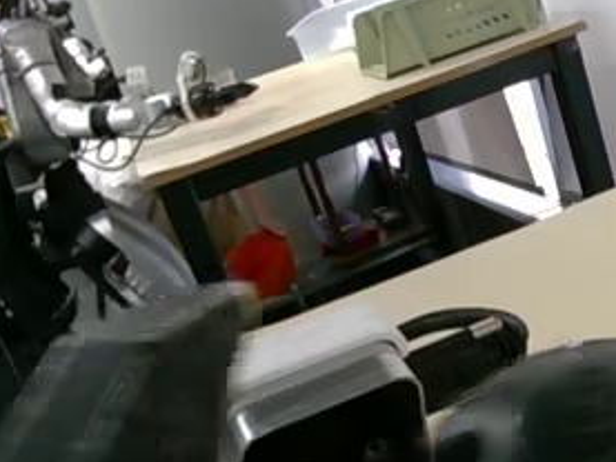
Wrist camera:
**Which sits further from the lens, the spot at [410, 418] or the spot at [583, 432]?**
spot at [410, 418]

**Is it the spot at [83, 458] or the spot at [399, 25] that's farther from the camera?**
spot at [399, 25]

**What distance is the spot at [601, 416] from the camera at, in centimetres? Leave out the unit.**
7.1

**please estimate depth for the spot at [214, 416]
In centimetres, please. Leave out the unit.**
9.0

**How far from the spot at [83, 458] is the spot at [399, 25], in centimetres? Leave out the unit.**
146.2

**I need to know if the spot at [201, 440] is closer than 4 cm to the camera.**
No

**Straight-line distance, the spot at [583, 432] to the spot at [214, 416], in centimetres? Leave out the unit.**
3.8

